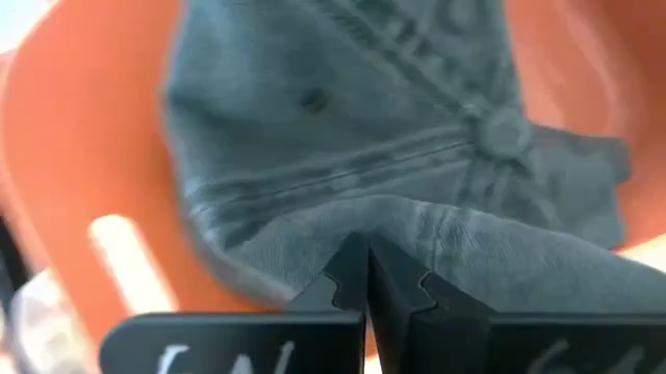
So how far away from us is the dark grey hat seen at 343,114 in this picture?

15.1 centimetres.

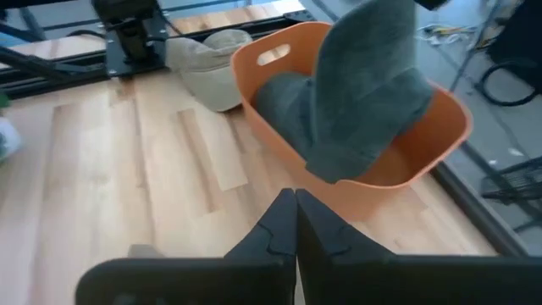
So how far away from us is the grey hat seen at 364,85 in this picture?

26.1 centimetres.

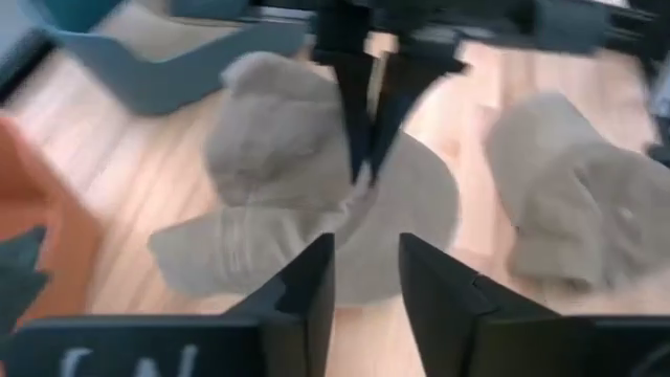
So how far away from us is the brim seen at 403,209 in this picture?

21.9 centimetres.

